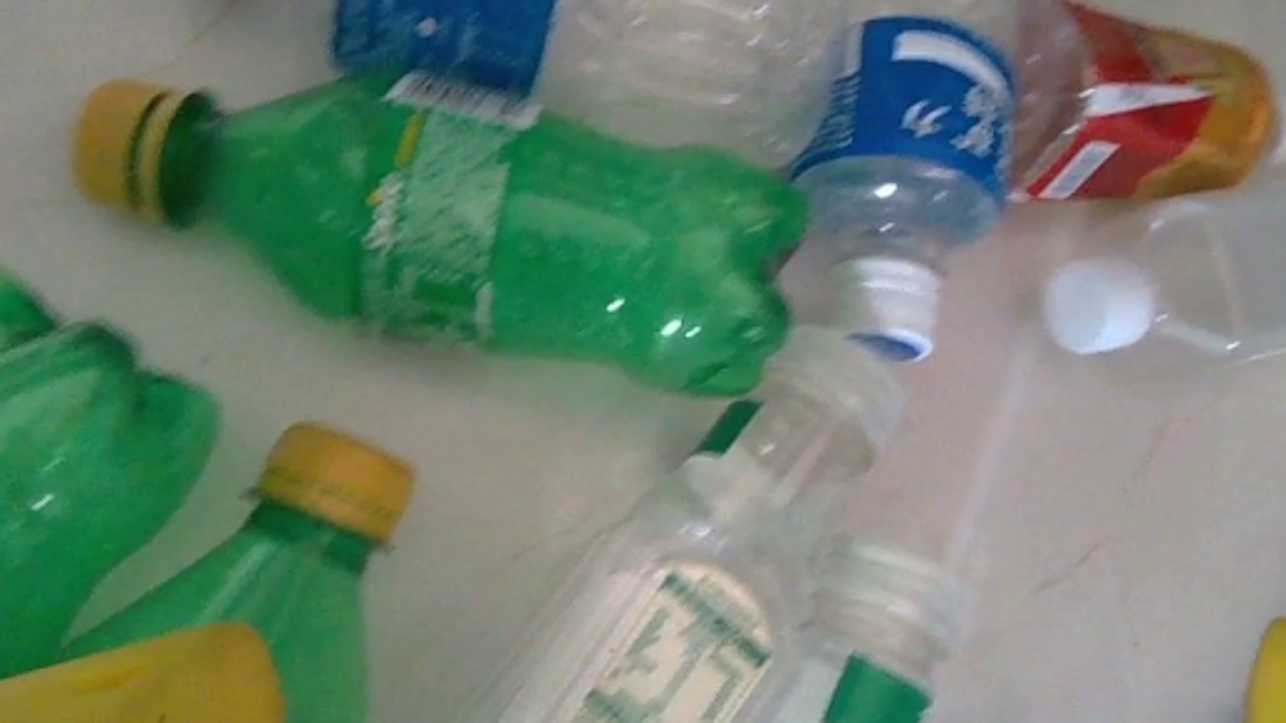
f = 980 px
How far is it from the yellow cap at <338, 479> over to the green bottle at <422, 206> in cm? Answer: 5.8cm
What's the yellow cap at <338, 479>'s width in cm? Answer: 1.6cm
Judging by the image, how wide do you think the green bottle at <422, 206> is in cm? Answer: 5.7cm
